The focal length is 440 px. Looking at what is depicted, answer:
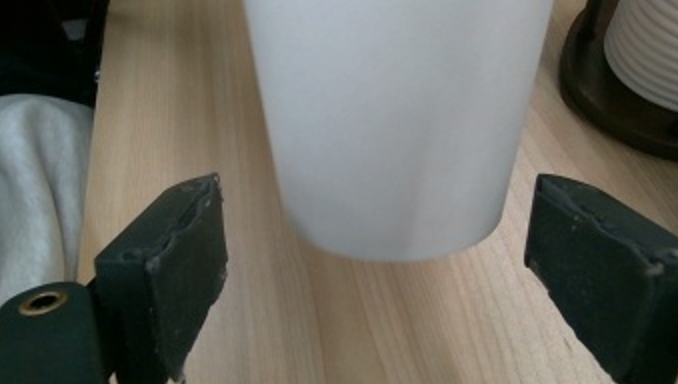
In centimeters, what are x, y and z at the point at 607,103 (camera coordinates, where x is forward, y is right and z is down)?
(19.4, 12.1, -4.0)

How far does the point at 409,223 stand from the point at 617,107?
147 millimetres

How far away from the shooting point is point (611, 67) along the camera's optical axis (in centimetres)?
20.0

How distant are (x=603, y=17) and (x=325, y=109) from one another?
0.20 m

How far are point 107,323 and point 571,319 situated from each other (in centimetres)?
8.3

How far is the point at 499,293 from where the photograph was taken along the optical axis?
17.6 centimetres

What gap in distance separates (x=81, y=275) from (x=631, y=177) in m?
0.26

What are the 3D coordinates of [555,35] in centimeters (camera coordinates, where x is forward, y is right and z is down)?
(23.2, 11.8, -8.6)

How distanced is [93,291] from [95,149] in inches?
8.75

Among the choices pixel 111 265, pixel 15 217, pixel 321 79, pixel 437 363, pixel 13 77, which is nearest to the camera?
pixel 111 265

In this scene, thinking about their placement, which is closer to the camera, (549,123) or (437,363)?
(437,363)

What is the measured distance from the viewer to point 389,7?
0.08 metres

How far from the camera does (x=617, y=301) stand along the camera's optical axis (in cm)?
7.1

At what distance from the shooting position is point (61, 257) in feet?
0.71

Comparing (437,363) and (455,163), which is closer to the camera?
(455,163)

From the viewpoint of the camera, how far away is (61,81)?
0.30 m

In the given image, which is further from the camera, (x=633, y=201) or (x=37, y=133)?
(x=37, y=133)

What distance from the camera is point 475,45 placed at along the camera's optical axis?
0.267 feet

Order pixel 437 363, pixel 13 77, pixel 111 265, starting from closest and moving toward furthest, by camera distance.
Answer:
1. pixel 111 265
2. pixel 437 363
3. pixel 13 77

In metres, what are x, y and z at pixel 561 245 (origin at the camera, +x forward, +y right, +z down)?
(0.085, 0.044, 0.010)

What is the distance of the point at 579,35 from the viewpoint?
0.693ft

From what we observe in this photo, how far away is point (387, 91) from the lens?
0.09 metres
